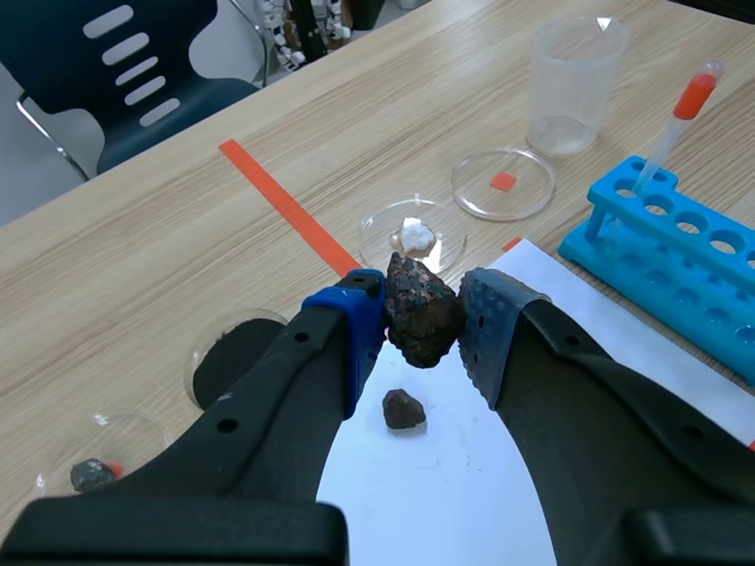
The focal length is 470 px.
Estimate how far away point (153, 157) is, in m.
0.523
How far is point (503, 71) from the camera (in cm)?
52.8
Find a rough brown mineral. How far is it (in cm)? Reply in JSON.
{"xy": [422, 309], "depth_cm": 13.6}
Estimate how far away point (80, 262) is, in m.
0.440
